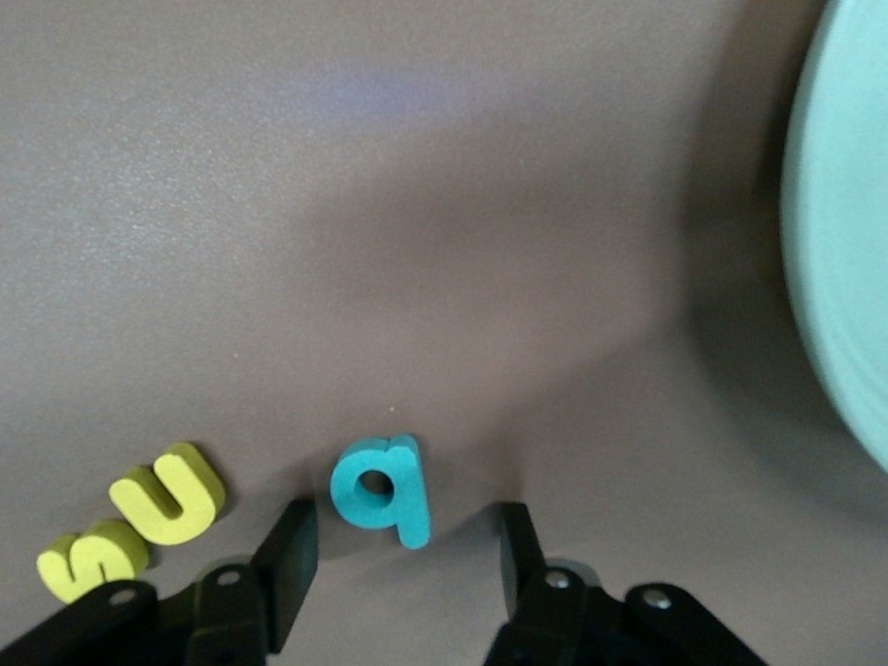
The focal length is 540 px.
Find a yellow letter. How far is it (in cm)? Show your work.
Pixel: (171, 505)
Edges: (133, 526), (210, 468)
Span in the image = √((210 − 133)² + (526 − 468)²) = 96 px
True span ≈ 2.6 cm
Distance from the camera = focal length × true span / span in the image = 540 × 2.6 / 96 = 14.6 cm
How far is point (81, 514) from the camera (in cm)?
15.0
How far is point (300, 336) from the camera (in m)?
0.139
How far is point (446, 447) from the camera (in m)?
0.149
